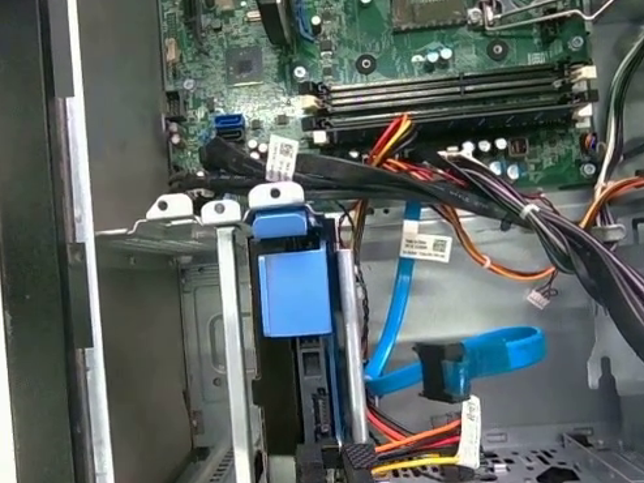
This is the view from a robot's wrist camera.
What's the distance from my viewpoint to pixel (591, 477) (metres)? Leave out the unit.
0.254
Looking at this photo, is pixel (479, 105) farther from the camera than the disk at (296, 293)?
Yes.
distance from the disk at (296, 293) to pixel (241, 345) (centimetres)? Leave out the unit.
2.4
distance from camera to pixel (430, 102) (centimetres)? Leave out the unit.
29.7
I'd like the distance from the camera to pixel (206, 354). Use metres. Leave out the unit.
0.313
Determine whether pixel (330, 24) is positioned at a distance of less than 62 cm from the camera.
Yes.
